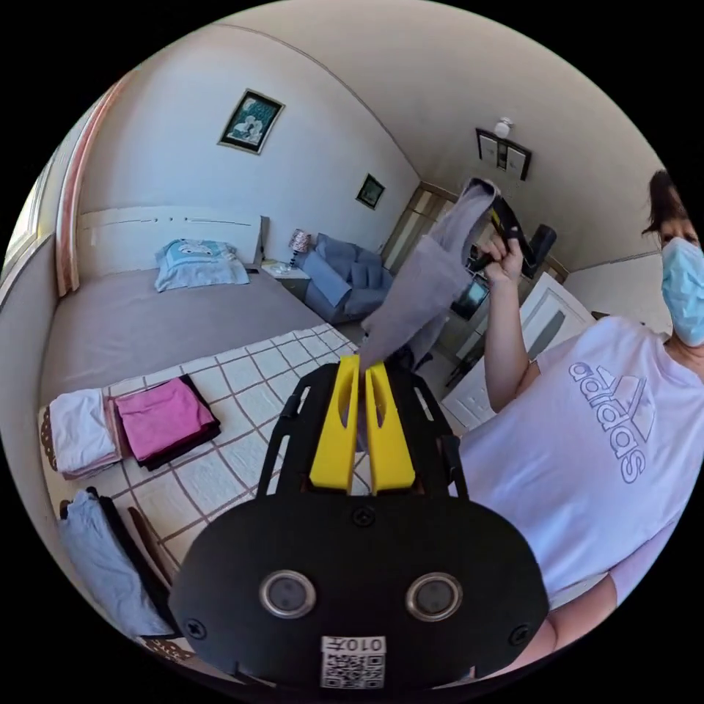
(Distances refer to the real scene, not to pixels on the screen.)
- spatial distance the spot at pixel (230, 199) to the spot at pixel (221, 248): 1.7 ft
- lens-to-spot at pixel (318, 178) distance: 6.5 ft
- measured depth of the spot at pixel (196, 325): 3.3 ft
